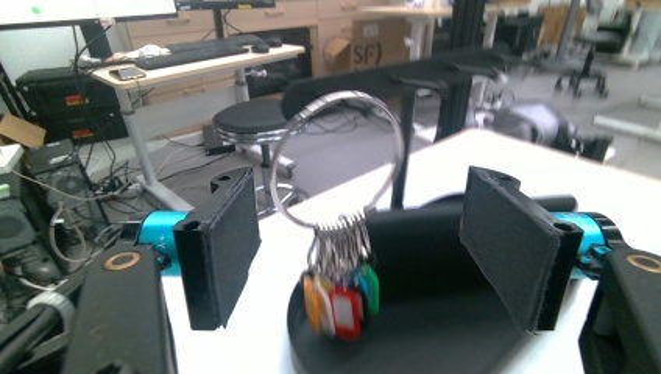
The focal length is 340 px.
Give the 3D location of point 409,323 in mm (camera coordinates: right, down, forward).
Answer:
(66, 113, 276)

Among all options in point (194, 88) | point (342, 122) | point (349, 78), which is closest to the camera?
point (349, 78)

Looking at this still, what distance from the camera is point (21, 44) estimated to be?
205.7 cm

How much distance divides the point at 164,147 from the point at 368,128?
1.35 meters

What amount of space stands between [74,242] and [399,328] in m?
1.51

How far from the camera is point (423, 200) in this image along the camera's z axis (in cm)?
44.2

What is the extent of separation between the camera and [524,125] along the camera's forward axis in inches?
67.26

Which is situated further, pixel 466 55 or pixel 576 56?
pixel 576 56

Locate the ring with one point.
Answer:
(339, 161)

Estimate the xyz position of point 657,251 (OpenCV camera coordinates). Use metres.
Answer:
(0.334, 0.068, 0.342)

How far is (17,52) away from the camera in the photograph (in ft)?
6.77

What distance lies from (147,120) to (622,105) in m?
3.25

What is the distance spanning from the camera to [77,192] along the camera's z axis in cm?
131.3

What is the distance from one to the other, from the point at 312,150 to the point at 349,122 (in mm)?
519

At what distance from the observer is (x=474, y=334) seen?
0.875 ft

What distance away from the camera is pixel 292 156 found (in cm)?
201.4

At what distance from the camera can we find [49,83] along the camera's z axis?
200.9 centimetres

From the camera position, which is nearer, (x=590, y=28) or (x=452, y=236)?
(x=452, y=236)
